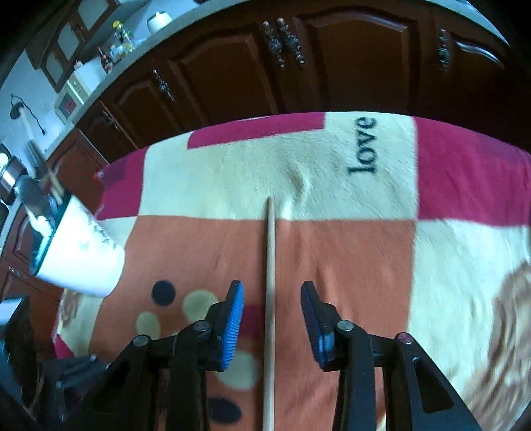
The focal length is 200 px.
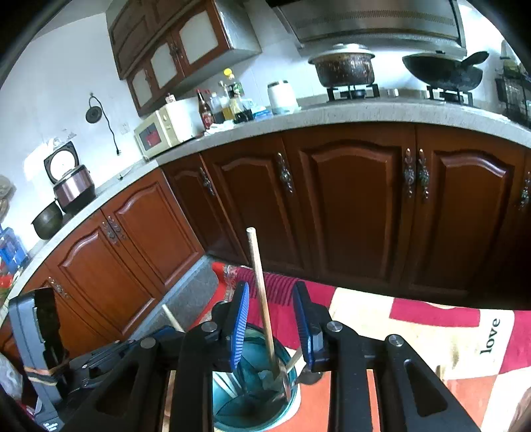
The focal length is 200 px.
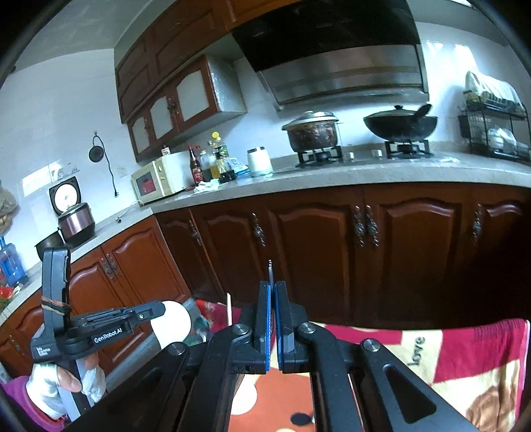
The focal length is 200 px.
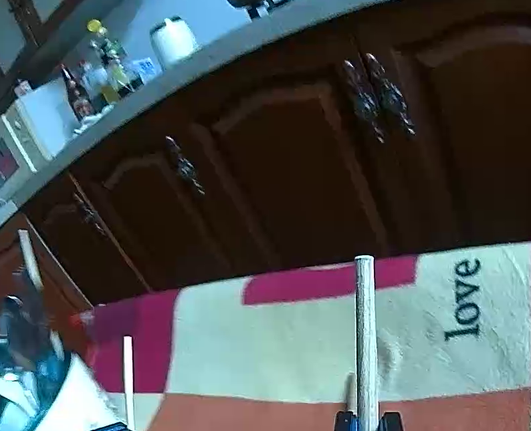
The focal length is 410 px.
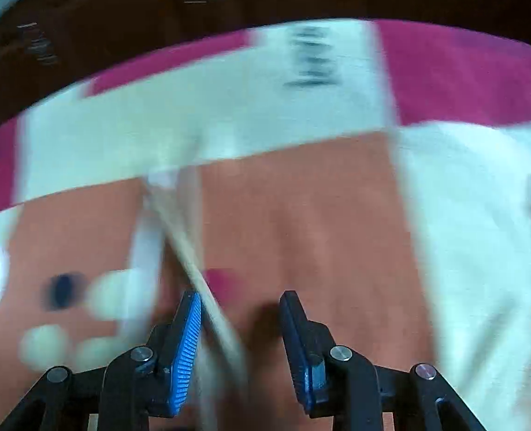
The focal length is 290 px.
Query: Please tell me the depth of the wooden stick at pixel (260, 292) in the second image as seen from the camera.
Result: Close to 0.149 m.
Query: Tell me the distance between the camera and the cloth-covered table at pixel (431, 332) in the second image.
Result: About 0.197 m.
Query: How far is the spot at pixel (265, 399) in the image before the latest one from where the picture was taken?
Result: The camera is 0.315 m from the spot at pixel (265, 399) in the image before the latest one.
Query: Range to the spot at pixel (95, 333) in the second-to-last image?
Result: Looks like 0.539 m.
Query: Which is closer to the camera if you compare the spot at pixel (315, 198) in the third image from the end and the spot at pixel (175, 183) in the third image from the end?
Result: The spot at pixel (315, 198) in the third image from the end.
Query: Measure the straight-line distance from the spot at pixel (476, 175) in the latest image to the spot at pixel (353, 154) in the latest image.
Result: I get 0.088 m.
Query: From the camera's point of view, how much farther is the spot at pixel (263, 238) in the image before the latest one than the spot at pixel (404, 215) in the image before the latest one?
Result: Close to 0.179 m.
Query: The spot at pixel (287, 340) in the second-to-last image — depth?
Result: I'd estimate 0.328 m.
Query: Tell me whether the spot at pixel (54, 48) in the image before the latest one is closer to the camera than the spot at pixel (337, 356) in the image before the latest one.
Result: No
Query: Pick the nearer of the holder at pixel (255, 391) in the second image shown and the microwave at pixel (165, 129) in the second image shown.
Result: The holder is the nearer one.
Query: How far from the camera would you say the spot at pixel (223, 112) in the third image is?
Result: Its depth is about 1.000 m.
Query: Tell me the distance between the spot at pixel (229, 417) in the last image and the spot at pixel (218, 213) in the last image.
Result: I'd say 0.112 m.
